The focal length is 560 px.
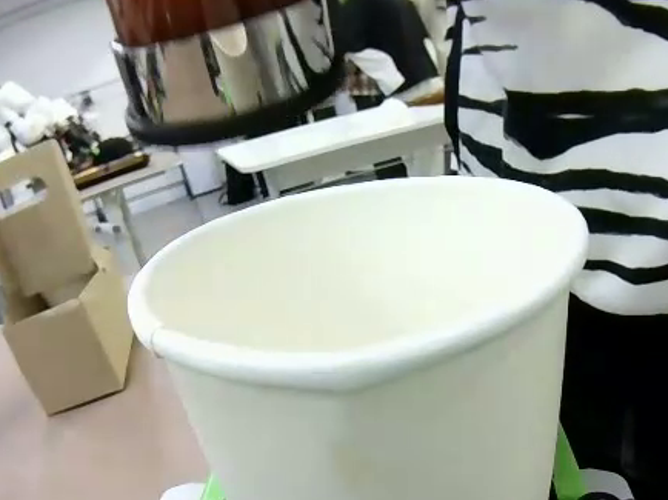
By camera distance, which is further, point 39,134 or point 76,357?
point 39,134

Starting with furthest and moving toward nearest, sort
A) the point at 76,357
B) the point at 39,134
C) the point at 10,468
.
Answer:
the point at 39,134 > the point at 76,357 > the point at 10,468

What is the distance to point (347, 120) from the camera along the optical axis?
1.845 meters

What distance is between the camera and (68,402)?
45.1 centimetres

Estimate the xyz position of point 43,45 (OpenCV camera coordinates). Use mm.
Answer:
(-3266, -2336, 5450)

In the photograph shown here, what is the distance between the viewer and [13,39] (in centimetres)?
532.0

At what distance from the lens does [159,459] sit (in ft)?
1.181

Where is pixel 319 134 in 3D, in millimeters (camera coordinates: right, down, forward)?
(-46, -353, 1691)

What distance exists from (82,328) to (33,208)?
0.449 feet

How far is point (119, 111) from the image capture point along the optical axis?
5.911 meters

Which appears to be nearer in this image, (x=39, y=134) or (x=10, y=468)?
(x=10, y=468)

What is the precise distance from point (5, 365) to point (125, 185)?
1.346m

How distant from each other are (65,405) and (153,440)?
0.129 meters

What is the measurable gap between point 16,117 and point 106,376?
6.468ft

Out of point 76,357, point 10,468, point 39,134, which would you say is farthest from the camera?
point 39,134

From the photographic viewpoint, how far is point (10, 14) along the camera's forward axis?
5214mm

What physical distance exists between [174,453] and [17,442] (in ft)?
0.594

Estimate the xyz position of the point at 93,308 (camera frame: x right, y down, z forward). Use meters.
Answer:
(-0.208, 0.048, 0.453)

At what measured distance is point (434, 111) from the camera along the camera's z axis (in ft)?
5.398

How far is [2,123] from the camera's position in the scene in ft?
6.470

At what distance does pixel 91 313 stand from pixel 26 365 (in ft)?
0.256

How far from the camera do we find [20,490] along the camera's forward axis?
0.353 m
